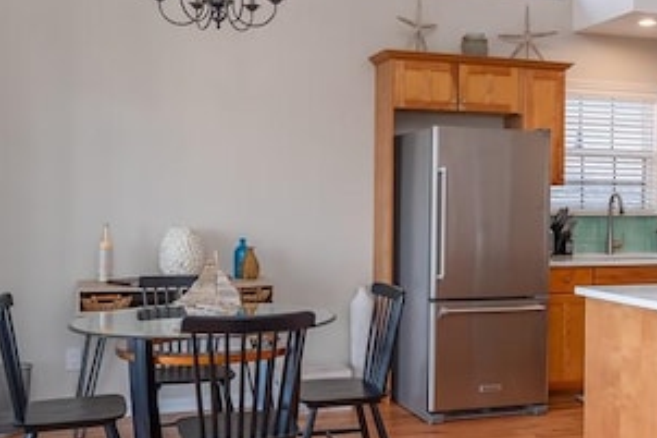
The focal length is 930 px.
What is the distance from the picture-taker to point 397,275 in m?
5.89

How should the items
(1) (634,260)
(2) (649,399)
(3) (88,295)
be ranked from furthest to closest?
(1) (634,260)
(3) (88,295)
(2) (649,399)

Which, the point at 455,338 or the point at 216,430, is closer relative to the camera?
the point at 216,430

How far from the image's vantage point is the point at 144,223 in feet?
18.7

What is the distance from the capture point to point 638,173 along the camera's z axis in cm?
669

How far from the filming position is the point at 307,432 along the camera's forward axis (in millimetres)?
3969

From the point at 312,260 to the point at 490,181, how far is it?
126 centimetres

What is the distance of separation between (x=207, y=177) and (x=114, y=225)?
23.7 inches

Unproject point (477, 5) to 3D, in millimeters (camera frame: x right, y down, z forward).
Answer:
(1010, -1450, 6185)

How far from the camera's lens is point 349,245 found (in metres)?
6.00

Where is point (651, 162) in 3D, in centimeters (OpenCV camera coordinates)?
(241, -42, 668)

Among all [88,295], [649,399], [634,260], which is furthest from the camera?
[634,260]

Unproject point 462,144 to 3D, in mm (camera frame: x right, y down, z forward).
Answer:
(786, -435, 5386)

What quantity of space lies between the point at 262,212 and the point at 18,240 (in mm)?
1368

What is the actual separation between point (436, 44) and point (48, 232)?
265cm

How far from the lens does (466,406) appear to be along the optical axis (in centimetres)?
543

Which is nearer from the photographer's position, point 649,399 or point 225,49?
point 649,399

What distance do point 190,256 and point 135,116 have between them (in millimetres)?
916

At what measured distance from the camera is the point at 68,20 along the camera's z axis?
5.55 m

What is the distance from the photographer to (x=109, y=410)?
3.84 m

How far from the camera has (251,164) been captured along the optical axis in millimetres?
5840

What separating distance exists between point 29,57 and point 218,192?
1290mm

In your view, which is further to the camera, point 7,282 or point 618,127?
point 618,127
